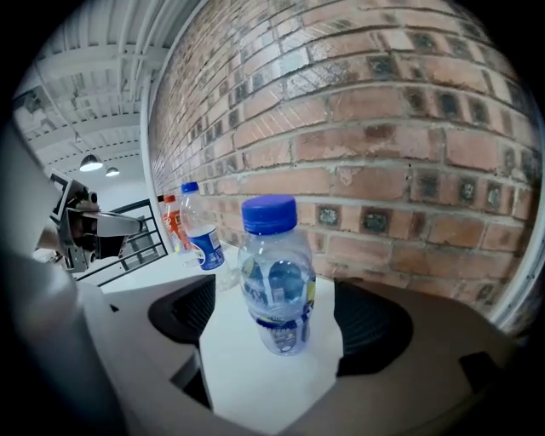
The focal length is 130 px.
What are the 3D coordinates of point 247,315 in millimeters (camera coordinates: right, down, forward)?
(-48, 195, 209)

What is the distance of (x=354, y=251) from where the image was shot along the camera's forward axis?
20.8 centimetres

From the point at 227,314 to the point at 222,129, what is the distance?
1.541 feet

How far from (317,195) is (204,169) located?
0.433m

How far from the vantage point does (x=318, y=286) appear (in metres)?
0.250

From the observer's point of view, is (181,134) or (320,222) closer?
(320,222)

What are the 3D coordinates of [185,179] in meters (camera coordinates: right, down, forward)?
(-0.484, -0.197, 0.623)

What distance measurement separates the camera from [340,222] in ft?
0.695

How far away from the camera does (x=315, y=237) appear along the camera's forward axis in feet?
0.825

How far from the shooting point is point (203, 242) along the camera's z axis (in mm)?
219

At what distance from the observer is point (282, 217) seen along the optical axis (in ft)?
0.278

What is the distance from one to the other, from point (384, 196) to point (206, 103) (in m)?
0.575

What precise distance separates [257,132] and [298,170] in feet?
0.438

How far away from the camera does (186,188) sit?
200 mm

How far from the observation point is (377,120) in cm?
12.8

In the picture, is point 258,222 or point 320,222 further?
point 320,222

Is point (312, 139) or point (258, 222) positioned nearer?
point (258, 222)
